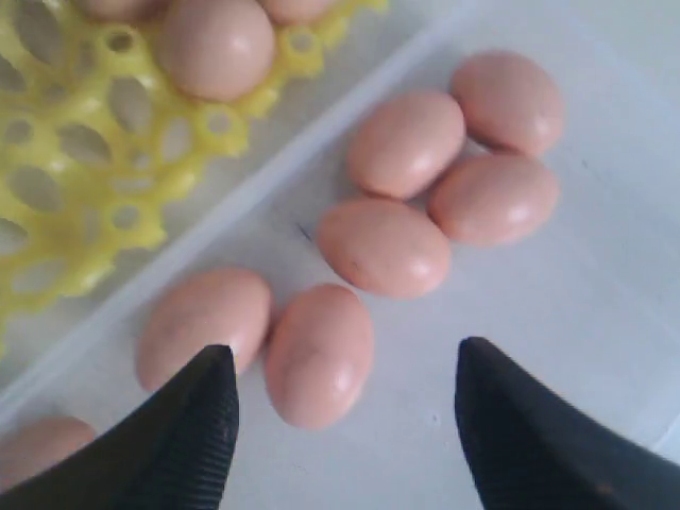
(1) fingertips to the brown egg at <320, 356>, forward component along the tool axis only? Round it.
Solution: 7 cm
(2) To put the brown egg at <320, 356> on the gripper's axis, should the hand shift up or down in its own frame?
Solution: down
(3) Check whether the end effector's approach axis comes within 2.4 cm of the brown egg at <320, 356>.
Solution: nope
